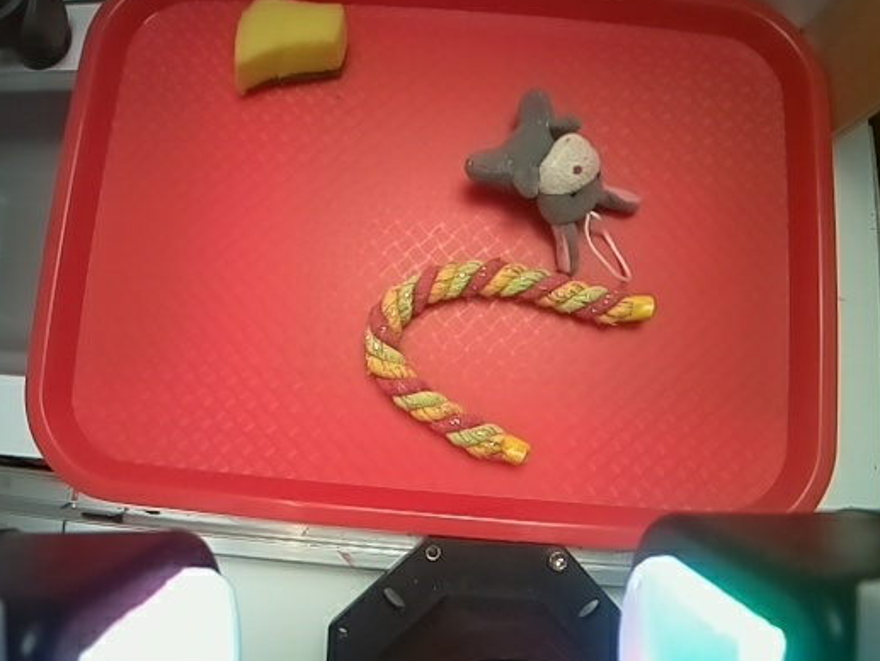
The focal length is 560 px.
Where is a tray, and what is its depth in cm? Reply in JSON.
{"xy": [230, 428], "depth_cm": 30.0}
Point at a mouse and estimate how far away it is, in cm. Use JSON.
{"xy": [552, 172], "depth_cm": 27.2}
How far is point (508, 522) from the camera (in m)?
0.28
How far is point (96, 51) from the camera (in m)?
0.31
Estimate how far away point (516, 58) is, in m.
0.31
